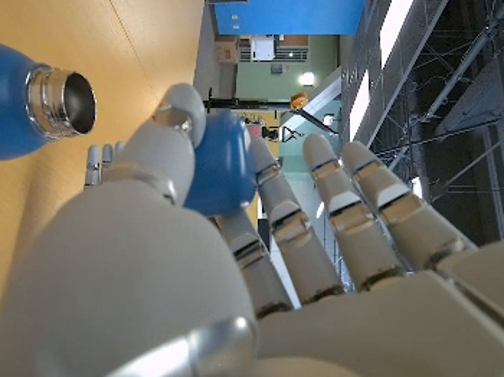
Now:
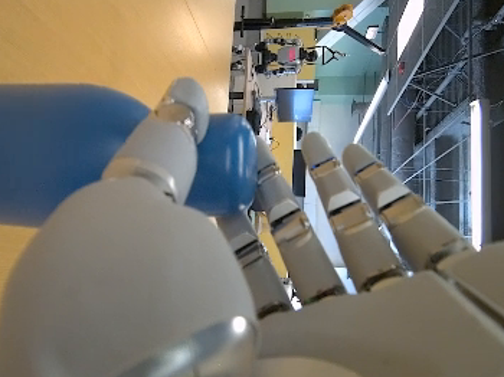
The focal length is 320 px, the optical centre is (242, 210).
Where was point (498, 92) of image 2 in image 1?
[435, 172]
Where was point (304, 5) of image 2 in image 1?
[269, 93]
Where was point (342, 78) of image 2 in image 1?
[302, 156]
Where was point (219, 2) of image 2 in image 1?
[177, 71]
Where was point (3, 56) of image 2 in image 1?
out of view
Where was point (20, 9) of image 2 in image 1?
out of view
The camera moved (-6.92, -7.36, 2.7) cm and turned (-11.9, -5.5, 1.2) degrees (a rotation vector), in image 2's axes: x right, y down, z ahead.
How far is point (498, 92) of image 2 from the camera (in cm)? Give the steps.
Match in image 1: (435, 172)
Lens distortion: small, but non-square pixels can throw off triangulation
Estimated depth ≈ 415.3 cm
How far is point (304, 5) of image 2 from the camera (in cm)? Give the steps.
Match in image 1: (269, 93)
Lens distortion: small, but non-square pixels can throw off triangulation
Estimated depth ≈ 590.9 cm
